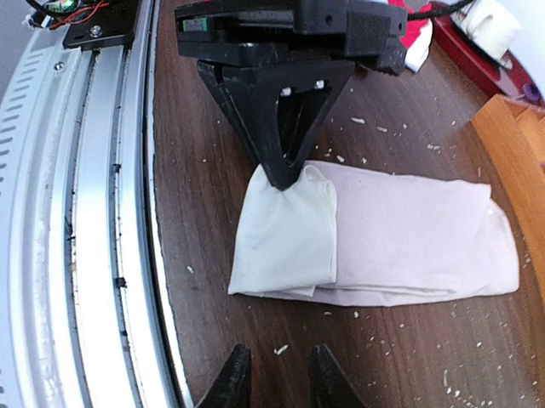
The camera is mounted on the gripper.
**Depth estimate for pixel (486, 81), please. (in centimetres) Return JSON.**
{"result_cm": 31}

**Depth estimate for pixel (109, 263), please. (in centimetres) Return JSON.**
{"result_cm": 14}

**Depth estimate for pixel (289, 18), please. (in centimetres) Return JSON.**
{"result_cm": 8}

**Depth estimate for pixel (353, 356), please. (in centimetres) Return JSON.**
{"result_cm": 15}

